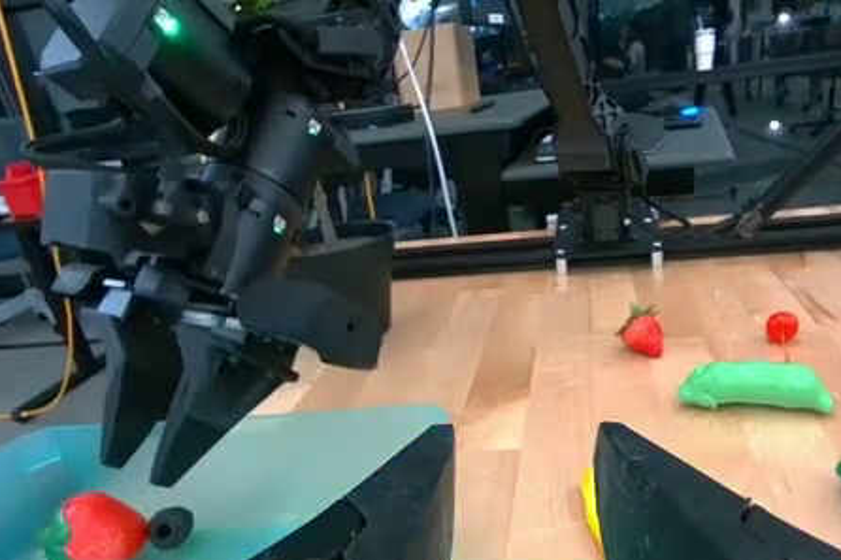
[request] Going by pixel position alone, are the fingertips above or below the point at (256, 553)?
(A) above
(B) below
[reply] A
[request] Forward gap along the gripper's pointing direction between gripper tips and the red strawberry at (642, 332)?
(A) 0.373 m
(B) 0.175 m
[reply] A
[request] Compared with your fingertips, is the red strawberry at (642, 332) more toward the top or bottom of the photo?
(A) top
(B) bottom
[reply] A
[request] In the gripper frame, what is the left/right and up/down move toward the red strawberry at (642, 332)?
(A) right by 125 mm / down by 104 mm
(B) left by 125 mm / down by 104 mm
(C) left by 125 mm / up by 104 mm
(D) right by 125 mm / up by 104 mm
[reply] A
